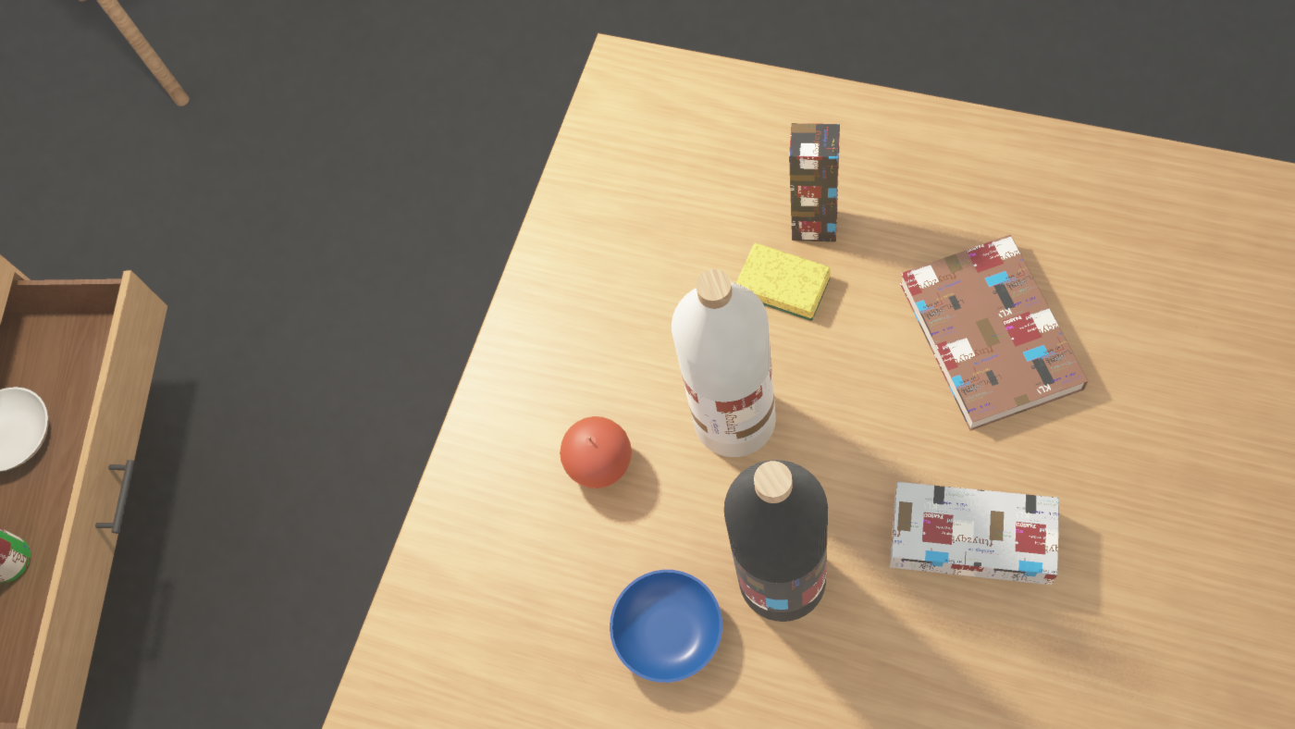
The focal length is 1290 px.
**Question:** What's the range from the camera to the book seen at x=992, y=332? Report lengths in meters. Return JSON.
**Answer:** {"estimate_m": 1.36}

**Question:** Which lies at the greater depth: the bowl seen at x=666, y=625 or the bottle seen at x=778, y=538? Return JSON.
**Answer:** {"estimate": "bowl"}

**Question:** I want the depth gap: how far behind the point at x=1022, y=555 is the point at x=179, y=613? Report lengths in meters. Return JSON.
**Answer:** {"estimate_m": 0.86}

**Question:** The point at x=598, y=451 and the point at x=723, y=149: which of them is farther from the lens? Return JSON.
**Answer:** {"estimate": "point at x=723, y=149"}

